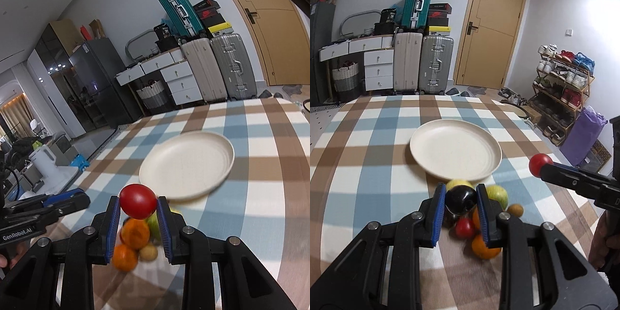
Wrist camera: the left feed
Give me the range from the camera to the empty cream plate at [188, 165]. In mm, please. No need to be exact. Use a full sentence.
The range from the camera to the empty cream plate at [188, 165] is 312 millimetres.

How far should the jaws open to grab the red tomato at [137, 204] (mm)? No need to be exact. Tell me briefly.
The width of the red tomato at [137, 204] is 31 millimetres.

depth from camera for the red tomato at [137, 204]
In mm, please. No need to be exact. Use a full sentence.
The camera's distance to the red tomato at [137, 204] comes out to 115 millimetres.

